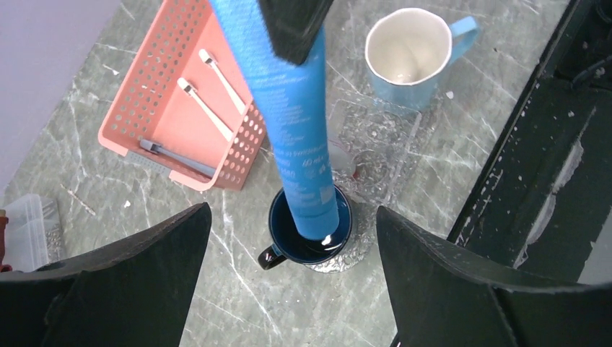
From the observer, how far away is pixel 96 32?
597 mm

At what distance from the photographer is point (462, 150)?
377 mm

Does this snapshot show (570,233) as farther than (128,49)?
No

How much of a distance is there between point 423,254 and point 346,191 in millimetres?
316

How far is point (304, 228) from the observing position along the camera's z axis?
0.623ft

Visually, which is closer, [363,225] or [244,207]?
[363,225]

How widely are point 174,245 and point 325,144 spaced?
3.29 inches

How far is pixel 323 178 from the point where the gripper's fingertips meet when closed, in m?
0.028

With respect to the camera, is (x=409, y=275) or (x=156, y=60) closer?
(x=409, y=275)

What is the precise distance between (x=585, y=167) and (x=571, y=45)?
148 millimetres

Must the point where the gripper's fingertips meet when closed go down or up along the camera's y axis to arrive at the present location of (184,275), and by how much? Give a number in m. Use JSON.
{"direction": "down", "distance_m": 0.020}

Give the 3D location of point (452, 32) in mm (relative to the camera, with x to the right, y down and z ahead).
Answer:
(144, -140, 301)

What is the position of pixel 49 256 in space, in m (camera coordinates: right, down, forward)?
(-0.399, 0.126, 0.480)

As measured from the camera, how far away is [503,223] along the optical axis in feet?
1.139

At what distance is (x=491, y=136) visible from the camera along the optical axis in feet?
1.218

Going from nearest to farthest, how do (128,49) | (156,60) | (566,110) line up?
(566,110) → (156,60) → (128,49)

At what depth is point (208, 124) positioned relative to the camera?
481 mm

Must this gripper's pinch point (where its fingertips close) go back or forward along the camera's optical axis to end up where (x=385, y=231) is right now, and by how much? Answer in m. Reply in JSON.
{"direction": "back", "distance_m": 0.018}

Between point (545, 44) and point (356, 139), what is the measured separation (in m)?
0.254

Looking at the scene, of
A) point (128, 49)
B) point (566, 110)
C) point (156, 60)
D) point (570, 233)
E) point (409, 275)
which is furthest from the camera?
point (128, 49)

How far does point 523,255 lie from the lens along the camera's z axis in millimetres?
333

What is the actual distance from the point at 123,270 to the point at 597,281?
422 mm

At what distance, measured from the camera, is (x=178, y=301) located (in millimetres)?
112

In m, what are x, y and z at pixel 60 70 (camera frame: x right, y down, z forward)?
(-0.456, -0.196, 0.575)

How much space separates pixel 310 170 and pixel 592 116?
0.372 meters

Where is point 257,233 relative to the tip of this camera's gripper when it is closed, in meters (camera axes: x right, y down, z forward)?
(-0.059, 0.061, 0.277)

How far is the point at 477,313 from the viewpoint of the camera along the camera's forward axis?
0.203 ft
